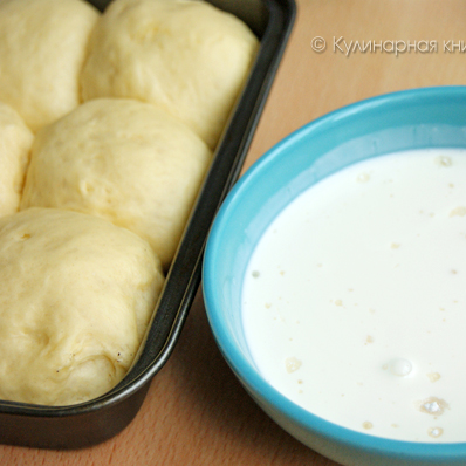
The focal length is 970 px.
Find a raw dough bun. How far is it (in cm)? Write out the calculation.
Pixel: (120, 169)
Edge pixels: (33, 148), (199, 187)
Size in the image = √((199 - 33)² + (187 - 148)²) = 171 px
Physical size ≈ 6.5 cm
Depth = focal length × physical size / size in the image = 970 × 6.5 / 171 = 36.9 cm
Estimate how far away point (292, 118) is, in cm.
42.0
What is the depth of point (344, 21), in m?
0.472
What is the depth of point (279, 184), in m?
0.349
